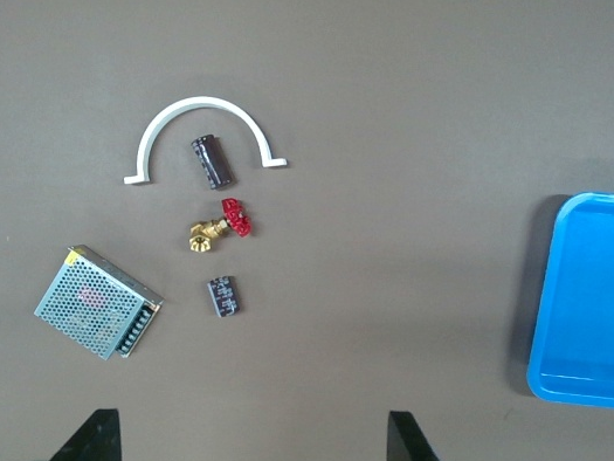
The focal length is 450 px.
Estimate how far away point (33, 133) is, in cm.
57.3
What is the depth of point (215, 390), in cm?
61.6
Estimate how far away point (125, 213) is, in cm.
58.4
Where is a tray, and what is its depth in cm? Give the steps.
Location: (595, 296)
Edges: (589, 193), (589, 405)
Apparent size = 405 - 193 = 212 px
True size ≈ 26.7 cm
Depth = focal length × true size / apparent size = 450 × 26.7 / 212 = 56.7 cm
